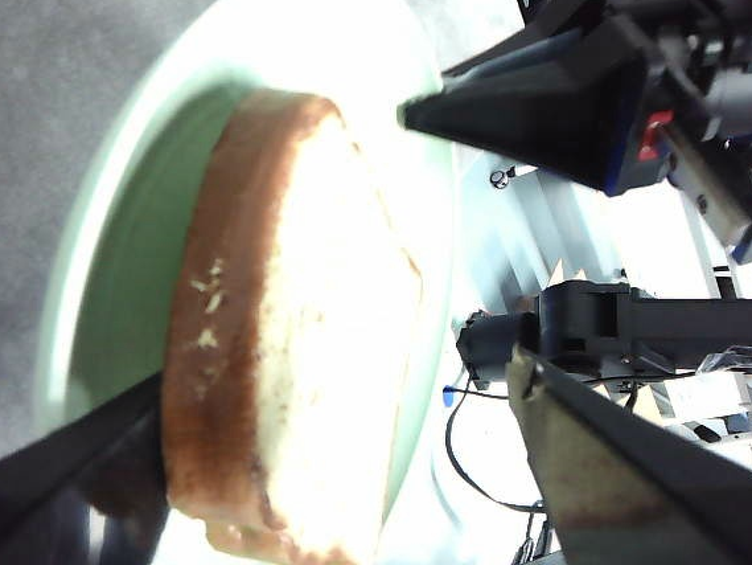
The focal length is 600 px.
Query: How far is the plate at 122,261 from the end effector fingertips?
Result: 5.6 cm
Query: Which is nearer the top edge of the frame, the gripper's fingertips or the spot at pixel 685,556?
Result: the gripper's fingertips
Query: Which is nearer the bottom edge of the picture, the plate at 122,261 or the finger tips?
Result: the finger tips
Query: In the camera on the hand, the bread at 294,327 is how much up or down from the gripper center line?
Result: up 2.0 cm
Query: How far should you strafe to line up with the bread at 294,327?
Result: left 1.1 cm
